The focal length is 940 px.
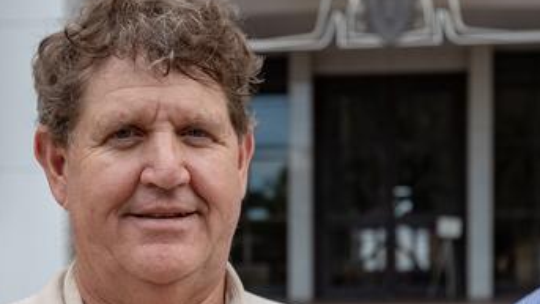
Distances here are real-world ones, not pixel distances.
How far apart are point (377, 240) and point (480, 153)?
6.65 ft

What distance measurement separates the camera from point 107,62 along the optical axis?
148 centimetres

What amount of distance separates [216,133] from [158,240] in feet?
0.62

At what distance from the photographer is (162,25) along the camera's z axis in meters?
1.47

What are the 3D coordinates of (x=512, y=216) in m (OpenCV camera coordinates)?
(3.59, 0.95, 13.76)

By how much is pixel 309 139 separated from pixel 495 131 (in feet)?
9.06

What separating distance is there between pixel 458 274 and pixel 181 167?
509 inches

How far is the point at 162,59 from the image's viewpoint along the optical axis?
1446mm

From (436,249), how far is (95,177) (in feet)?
42.3

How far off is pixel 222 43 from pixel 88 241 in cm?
38

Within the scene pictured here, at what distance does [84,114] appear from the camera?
1488mm

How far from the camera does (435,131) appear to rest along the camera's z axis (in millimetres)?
14006

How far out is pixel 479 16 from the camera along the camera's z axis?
1186cm

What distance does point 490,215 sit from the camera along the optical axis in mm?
13706

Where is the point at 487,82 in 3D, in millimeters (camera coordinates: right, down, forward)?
(3175, -1015, 13666)

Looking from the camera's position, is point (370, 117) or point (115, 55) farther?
point (370, 117)

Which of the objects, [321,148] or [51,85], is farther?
[321,148]

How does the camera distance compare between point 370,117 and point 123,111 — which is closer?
point 123,111

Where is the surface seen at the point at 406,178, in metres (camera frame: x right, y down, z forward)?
(2.07, 0.40, 14.12)

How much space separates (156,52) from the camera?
146 centimetres

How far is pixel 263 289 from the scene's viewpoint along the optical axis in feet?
46.5
